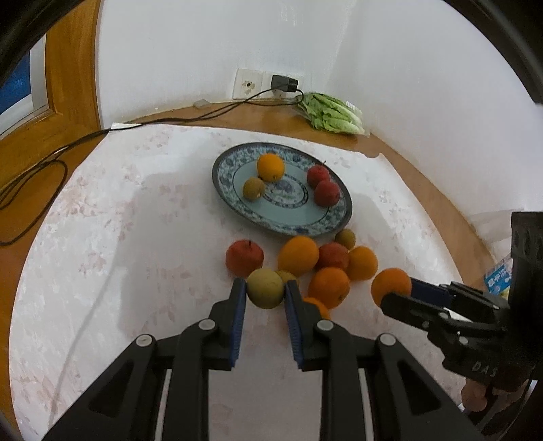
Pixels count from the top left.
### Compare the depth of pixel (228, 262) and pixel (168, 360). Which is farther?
pixel (228, 262)

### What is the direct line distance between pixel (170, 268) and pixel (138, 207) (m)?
roughly 0.084 m

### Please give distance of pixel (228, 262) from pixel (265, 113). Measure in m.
roughly 0.425 m

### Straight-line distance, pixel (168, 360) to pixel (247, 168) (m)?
roughly 0.240 m

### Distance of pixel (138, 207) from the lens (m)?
roughly 0.191 m

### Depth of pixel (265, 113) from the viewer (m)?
roughly 0.448 m

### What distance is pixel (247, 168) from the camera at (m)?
roughly 0.263 m

